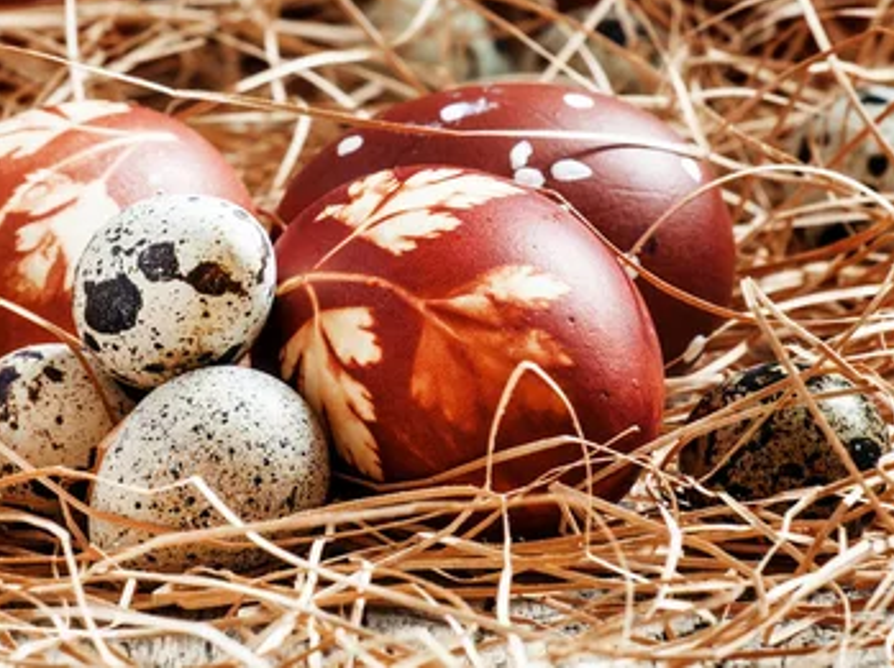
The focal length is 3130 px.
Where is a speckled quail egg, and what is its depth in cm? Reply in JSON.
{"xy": [216, 454], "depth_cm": 35.5}
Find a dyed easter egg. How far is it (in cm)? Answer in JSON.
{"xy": [16, 234], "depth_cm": 39.4}
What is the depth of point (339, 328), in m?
0.366
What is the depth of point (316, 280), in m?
0.372
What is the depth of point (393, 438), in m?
0.361
